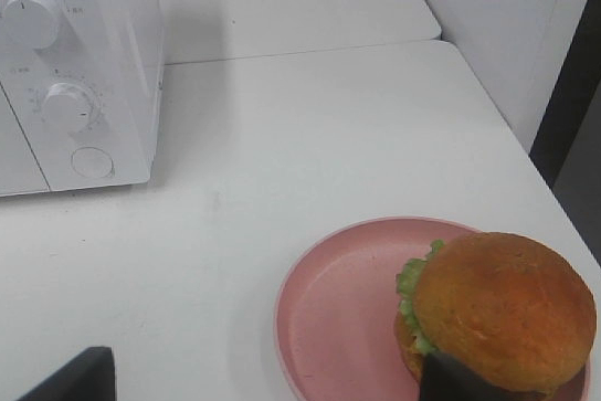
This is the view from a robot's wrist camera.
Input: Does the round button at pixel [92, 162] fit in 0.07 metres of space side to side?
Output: Yes
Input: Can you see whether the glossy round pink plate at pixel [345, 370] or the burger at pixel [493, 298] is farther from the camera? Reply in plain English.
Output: Looking at the glossy round pink plate at pixel [345, 370] and the burger at pixel [493, 298], the one further back is the glossy round pink plate.
